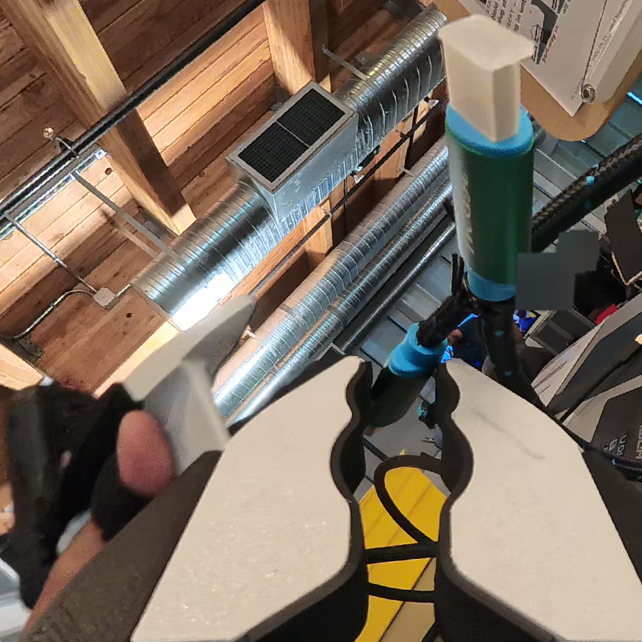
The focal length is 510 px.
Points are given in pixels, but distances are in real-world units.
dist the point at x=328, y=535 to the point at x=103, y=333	363.1 centimetres
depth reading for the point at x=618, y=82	34.8 centimetres
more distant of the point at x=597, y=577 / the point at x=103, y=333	the point at x=103, y=333
